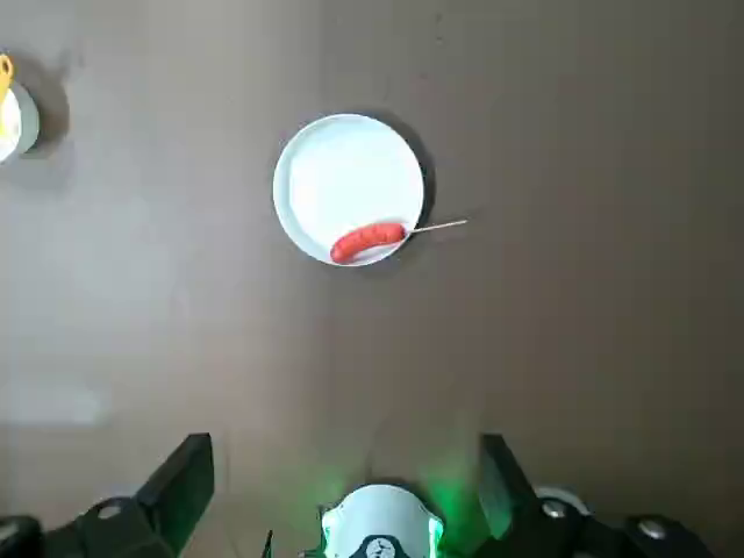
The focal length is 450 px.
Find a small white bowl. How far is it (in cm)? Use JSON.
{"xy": [19, 109], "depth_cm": 52.4}
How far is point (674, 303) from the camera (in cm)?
58.8
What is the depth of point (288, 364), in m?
0.638
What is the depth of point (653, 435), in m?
0.642
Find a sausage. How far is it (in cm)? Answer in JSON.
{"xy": [384, 233], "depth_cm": 55.1}
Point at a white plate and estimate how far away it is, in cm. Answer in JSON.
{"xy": [347, 174], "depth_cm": 55.8}
